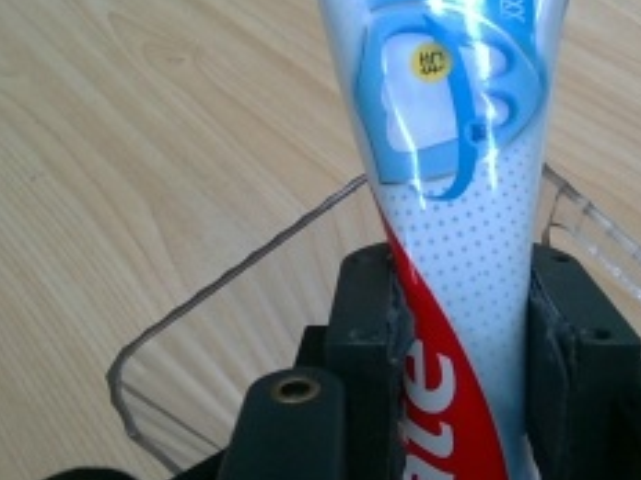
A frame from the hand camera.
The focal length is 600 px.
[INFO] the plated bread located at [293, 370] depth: not visible
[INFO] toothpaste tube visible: yes
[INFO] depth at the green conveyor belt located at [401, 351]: can't see any green conveyor belt
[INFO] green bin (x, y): no green bin in this image
